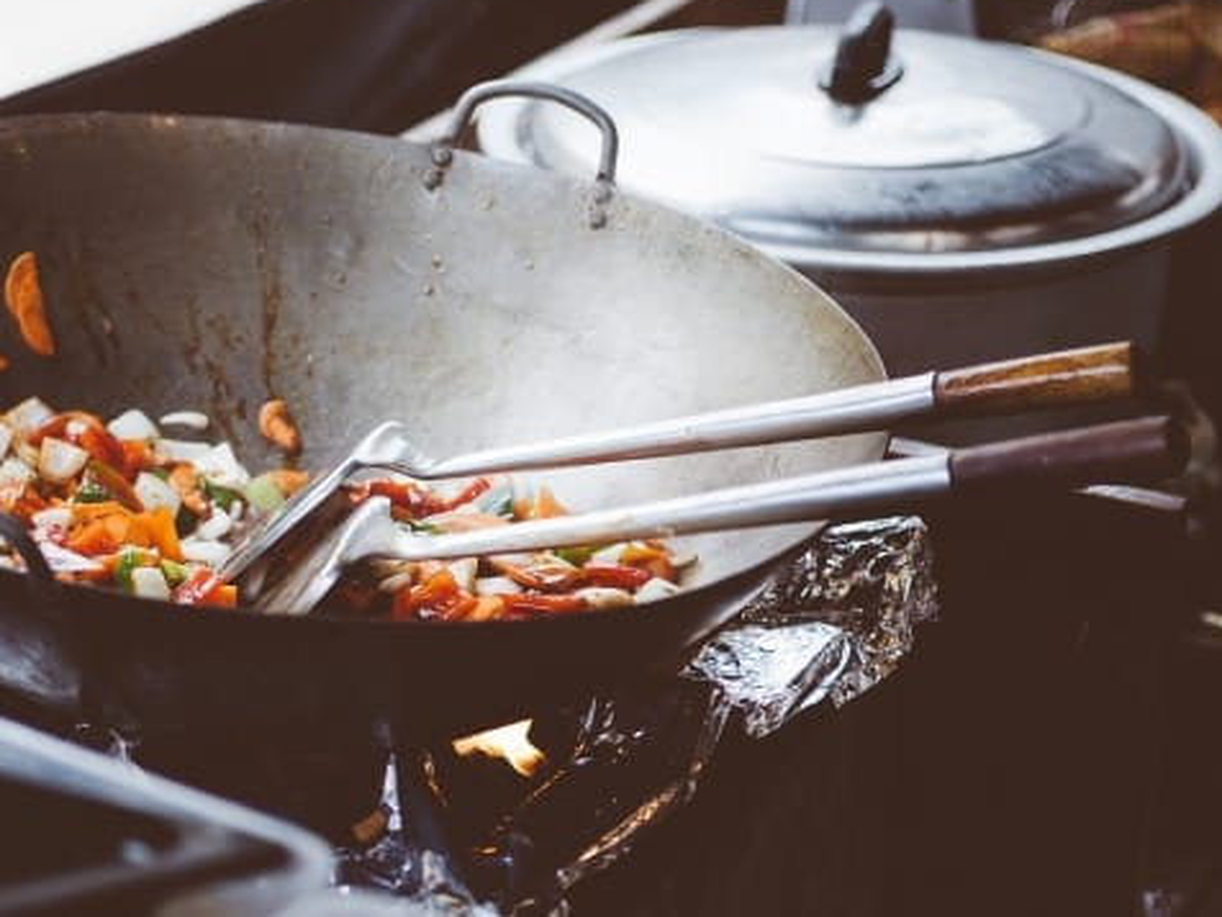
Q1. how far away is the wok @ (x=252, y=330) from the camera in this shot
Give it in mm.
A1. 870 millimetres.

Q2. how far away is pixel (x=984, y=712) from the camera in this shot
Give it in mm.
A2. The camera is 875 millimetres from pixel (x=984, y=712).

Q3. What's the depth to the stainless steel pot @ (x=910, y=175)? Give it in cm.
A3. Estimated at 88.6 centimetres.

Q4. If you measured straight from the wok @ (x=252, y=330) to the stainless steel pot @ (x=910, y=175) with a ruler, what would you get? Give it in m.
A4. My estimate is 0.252 metres.

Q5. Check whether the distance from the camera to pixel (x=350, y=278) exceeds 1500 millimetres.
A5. No.

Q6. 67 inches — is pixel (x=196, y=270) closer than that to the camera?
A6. Yes.

